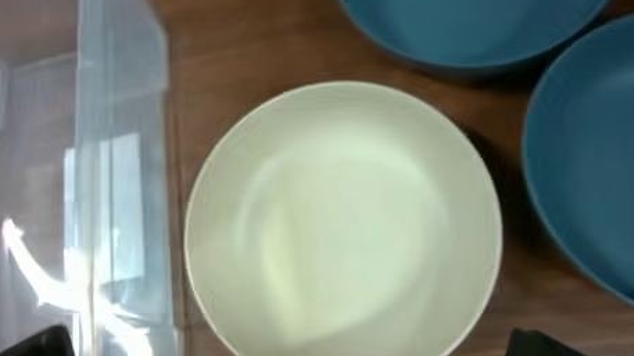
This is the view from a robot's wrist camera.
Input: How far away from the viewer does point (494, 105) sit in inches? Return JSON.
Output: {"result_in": 13.5}
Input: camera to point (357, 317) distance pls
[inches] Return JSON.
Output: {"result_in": 12.2}
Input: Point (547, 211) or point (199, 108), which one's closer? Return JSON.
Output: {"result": "point (547, 211)"}
